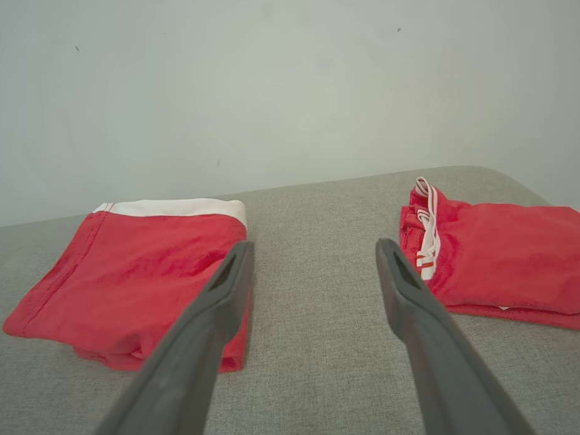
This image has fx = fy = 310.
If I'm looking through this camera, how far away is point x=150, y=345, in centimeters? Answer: 21.1 cm
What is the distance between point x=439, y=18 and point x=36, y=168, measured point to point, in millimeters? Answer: 850 mm
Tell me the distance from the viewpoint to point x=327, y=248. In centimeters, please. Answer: 32.2 cm
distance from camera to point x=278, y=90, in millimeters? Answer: 577 mm
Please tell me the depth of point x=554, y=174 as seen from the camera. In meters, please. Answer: 0.637 m
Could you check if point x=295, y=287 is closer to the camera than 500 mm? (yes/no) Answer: yes
